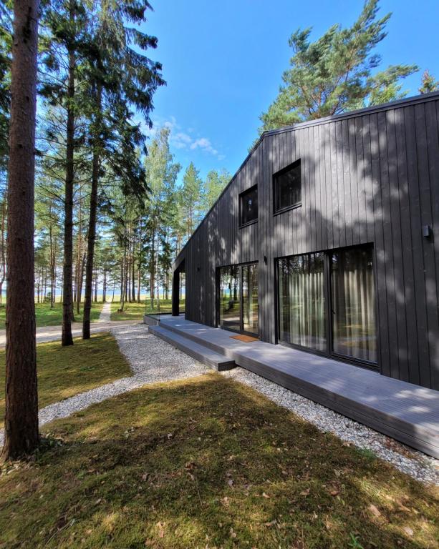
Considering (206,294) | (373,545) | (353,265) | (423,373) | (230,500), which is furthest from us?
(206,294)

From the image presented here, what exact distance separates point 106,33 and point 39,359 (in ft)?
27.3

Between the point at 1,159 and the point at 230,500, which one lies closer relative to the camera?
the point at 230,500

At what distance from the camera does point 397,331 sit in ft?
10.7

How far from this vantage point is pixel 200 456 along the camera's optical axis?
6.93 feet

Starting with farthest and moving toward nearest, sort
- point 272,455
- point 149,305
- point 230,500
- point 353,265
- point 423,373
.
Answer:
1. point 149,305
2. point 353,265
3. point 423,373
4. point 272,455
5. point 230,500

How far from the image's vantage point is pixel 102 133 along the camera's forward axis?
6000 mm

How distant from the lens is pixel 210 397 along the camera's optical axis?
336 centimetres

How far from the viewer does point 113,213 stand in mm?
7723

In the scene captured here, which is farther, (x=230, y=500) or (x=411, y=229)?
(x=411, y=229)

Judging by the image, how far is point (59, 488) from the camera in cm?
178

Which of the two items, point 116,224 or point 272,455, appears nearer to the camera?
point 272,455

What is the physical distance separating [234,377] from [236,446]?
6.48 ft

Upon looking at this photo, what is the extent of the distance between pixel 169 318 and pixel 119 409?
25.1ft

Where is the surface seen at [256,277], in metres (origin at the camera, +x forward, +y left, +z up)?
(6.09, -0.97, -0.08)

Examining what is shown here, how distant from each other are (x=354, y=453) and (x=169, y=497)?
1653 millimetres

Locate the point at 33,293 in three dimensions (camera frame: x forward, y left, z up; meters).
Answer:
(2.11, 1.68, -0.17)

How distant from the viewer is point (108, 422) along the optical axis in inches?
108

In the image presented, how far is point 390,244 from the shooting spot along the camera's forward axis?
3.35 metres

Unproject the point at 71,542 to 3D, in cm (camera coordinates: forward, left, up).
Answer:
(139, 88, -160)

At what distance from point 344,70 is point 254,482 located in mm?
13668

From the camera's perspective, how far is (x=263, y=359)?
4.30 meters

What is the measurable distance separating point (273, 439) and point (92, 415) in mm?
2219
